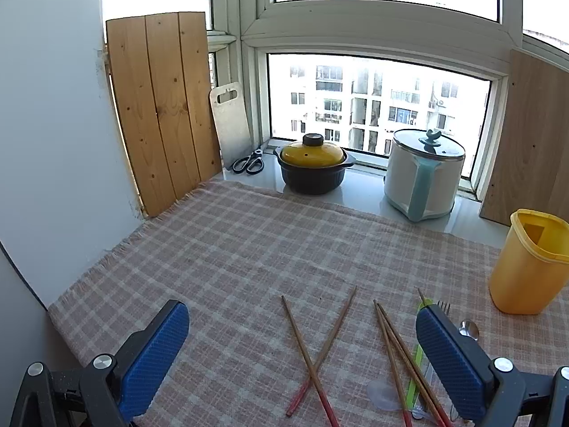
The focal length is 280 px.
[request] Is the cutting board at [227, 98] sitting left or right of the metal spoon at [468, 328] in the photo?
[reply] left
[request] Pick the yellow lid at [309, 152] as your reference: is the metal spoon at [468, 328] to the left or to the right in the frame?
[reply] right
[request] So to get the yellow lid at [309, 152] to the metal spoon at [468, 328], are we moving it closer to the camera or farther from the camera?
[reply] closer
